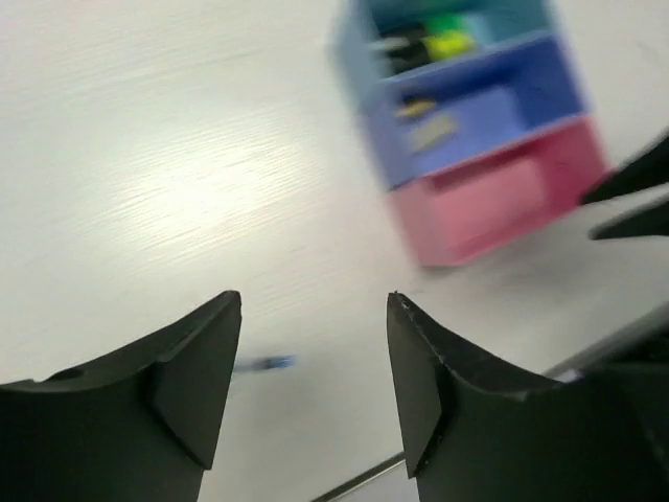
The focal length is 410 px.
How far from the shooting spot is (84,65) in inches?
13.06

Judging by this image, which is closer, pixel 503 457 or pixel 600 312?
pixel 503 457

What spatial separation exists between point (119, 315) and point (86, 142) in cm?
14.2

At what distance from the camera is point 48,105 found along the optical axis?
325mm

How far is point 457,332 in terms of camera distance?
1.275 feet

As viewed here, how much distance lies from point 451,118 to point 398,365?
0.334 meters

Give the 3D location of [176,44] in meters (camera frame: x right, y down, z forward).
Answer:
(-0.129, -0.180, 0.348)

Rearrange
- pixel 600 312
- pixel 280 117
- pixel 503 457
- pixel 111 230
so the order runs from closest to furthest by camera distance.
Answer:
pixel 503 457
pixel 111 230
pixel 280 117
pixel 600 312

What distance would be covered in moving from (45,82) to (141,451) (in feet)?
1.188

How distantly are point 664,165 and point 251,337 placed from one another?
296 millimetres

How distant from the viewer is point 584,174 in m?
0.375

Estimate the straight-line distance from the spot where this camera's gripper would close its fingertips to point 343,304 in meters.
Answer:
0.220

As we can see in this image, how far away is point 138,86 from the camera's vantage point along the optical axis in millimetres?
340

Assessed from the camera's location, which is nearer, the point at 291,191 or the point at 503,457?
the point at 503,457

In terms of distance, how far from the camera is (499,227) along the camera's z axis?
0.399 m

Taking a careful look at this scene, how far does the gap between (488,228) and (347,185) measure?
0.476 feet

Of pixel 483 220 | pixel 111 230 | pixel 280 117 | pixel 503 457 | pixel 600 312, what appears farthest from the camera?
pixel 600 312

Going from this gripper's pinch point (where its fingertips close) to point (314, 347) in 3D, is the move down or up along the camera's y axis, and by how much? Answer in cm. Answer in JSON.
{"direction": "down", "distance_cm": 6.4}

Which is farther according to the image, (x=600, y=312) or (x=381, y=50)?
(x=600, y=312)

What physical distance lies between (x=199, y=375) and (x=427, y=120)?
347mm

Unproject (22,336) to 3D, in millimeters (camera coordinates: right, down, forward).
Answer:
(-235, 63, 314)

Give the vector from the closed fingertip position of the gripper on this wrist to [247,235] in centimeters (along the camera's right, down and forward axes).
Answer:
(-6.3, -3.3, 20.3)

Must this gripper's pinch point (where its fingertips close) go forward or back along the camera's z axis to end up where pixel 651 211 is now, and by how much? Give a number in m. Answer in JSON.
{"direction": "forward", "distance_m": 0.039}

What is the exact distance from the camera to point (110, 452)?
63 millimetres

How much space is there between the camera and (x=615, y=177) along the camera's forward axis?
0.669 ft

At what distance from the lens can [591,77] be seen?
0.434 meters

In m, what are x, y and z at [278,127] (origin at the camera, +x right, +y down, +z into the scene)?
(-0.042, -0.113, 0.362)
